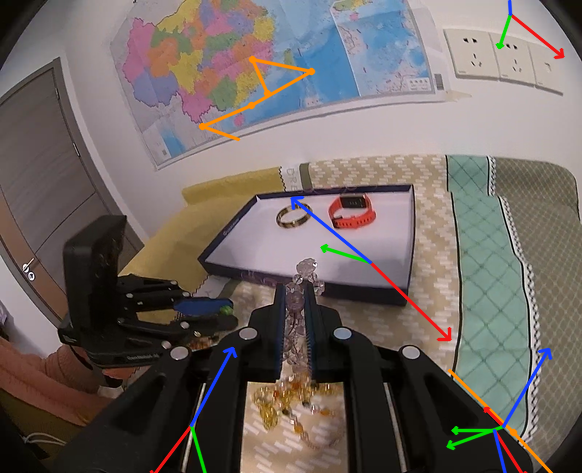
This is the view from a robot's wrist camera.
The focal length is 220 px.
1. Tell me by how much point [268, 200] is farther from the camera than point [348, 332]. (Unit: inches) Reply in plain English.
The camera's distance to point [268, 200] is greater than its distance to point [348, 332] by 14.1 inches.
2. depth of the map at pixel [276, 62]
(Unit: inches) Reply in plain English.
In camera coordinates, the map at pixel [276, 62] has a depth of 13.2 inches.
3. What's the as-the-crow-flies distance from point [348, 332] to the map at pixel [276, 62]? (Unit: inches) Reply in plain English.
Point [348, 332] and the map at pixel [276, 62] are 17.8 inches apart.
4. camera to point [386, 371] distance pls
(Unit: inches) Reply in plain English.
The distance between the lens and point [386, 371] is 2.5 inches.
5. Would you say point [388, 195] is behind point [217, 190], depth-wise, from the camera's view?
Nope.
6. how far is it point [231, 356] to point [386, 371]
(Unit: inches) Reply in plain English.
The distance separating point [231, 356] and point [386, 371] is roughly 2.1 inches.
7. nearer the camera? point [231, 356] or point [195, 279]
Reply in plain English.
In the comparison between point [231, 356] and point [195, 279], the closer to the camera is point [231, 356].
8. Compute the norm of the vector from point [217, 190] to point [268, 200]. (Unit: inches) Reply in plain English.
Point [268, 200] lies at a distance from point [217, 190] of about 9.8 inches.
